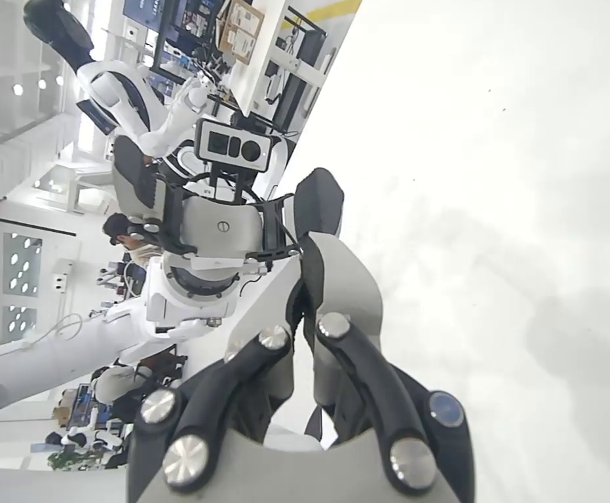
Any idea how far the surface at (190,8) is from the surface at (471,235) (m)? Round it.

Roughly 5.02m.

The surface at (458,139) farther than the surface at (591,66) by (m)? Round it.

Looks like 0.08m.

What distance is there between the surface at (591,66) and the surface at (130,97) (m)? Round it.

1.76m

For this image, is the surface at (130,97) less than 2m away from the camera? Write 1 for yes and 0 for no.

1

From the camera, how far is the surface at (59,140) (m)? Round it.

5.17m.

